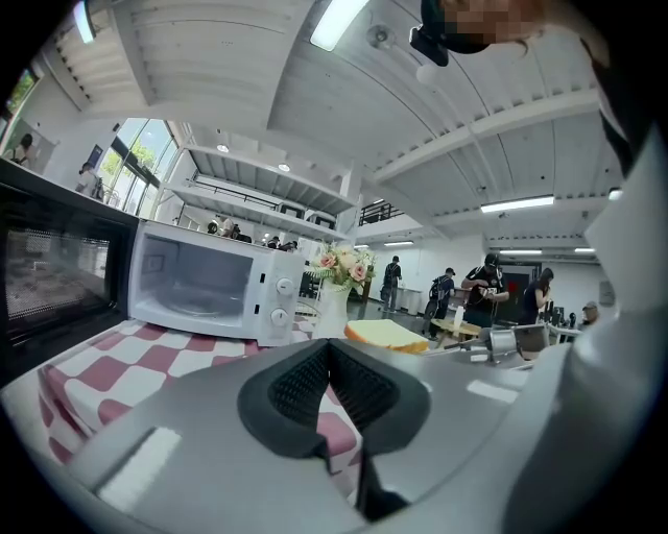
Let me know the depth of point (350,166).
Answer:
226.0 cm
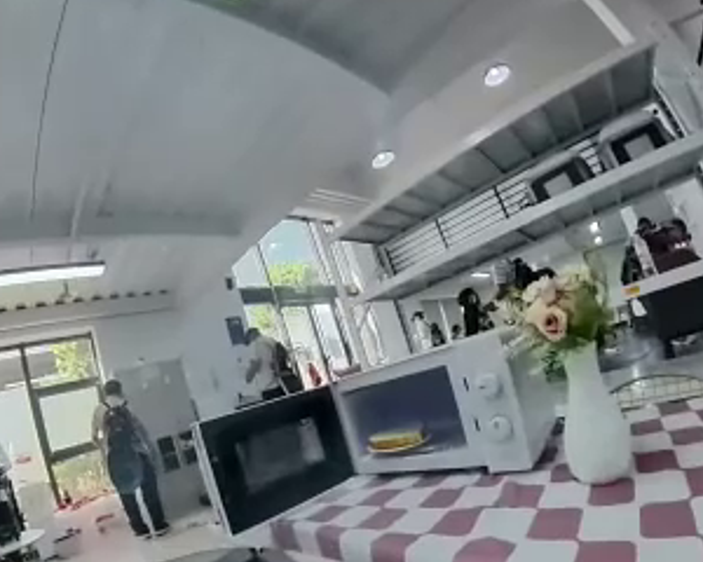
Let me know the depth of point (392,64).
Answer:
243.2 cm
